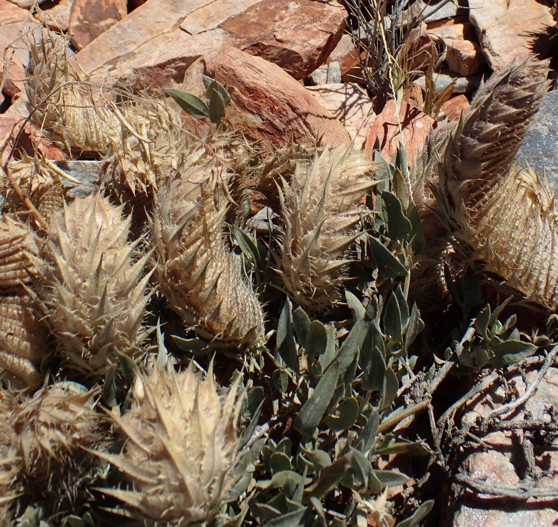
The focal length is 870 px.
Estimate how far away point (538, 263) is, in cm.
32.8
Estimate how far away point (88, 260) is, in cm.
29.0
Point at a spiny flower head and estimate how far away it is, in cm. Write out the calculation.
Pixel: (177, 448)
Edges: (166, 524), (190, 366)
Size in the image = √((190 - 166)² + (524 - 366)²) = 160 px
Actual size ≈ 4.7 cm
Distance = focal length · actual size / size in the image = 870 · 4.7 / 160 = 25.6 cm
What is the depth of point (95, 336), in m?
0.293
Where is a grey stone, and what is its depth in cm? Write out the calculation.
Pixel: (81, 175)
Edges: (55, 161), (98, 188)
Size in the image = √((98 - 55)² + (188 - 161)²) = 51 px
Actual size ≈ 2.2 cm
Distance = focal length · actual size / size in the image = 870 · 2.2 / 51 = 37.5 cm
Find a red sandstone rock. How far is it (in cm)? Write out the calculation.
Pixel: (271, 101)
Edges: (204, 58), (347, 142)
Size in the image = √((347 - 204)² + (142 - 58)²) = 166 px
Actual size ≈ 8.1 cm
Distance = focal length · actual size / size in the image = 870 · 8.1 / 166 = 42.5 cm
